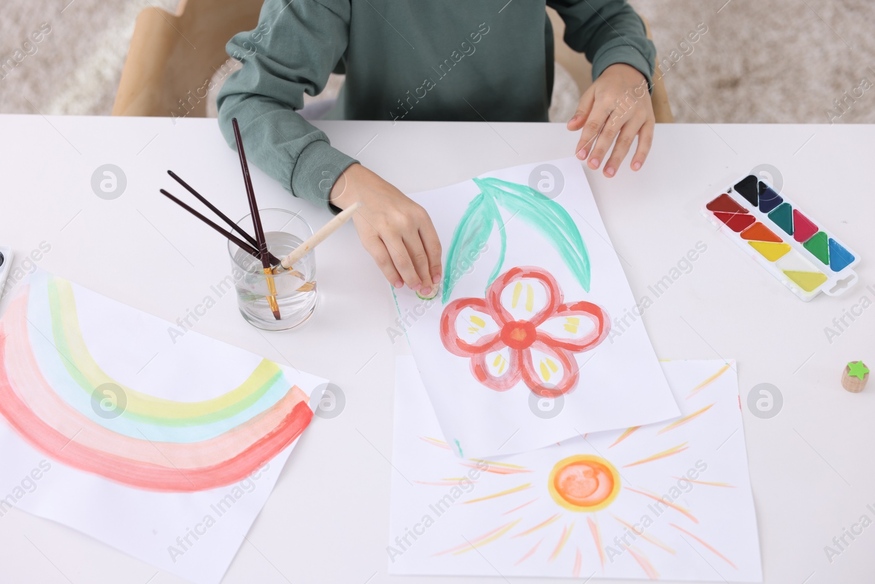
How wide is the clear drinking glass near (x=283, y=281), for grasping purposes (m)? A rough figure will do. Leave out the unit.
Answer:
0.08
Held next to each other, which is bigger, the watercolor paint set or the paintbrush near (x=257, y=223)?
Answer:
paintbrush
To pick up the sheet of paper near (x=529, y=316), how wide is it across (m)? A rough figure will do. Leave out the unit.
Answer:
0.21
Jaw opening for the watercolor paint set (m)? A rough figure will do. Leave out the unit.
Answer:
0.07
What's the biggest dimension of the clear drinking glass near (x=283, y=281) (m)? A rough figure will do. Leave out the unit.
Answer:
0.11
